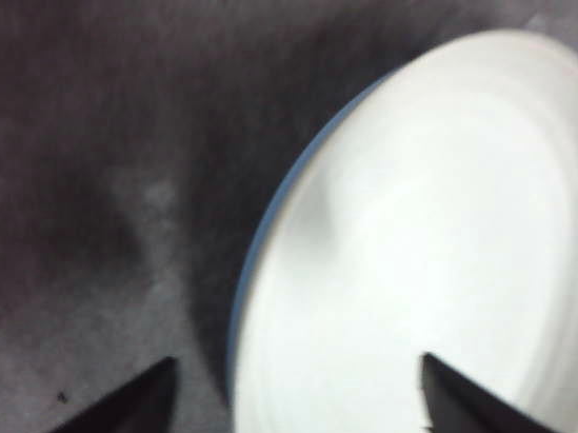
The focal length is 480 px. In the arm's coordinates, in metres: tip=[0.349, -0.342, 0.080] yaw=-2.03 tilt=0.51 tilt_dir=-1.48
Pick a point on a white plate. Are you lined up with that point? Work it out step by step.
White plate: pixel (430, 274)
Spot straight below the gripper: (268, 343)
Error right in the image ~ 0.068 m
Error up in the image ~ 0.016 m
Image right, in the arm's axes = (cos(yaw), sin(yaw)) = (cos(-2.03), sin(-2.03)) = (-0.443, -0.896)
Image up, in the arm's axes = (-sin(yaw), cos(yaw)) = (0.896, -0.443)
Move = error right * image right + error up * image up = 0.068 * (-0.443, -0.896) + 0.016 * (0.896, -0.443) = (-0.016, -0.068) m
Target = tip + move = (0.349, -0.342) + (-0.016, -0.068) = (0.333, -0.410) m
Distance to move = sqrt((-0.016)**2 + (-0.068)**2) = 0.070 m
Lined up (within 0.02 m)? 0.070 >= 0.02, so no
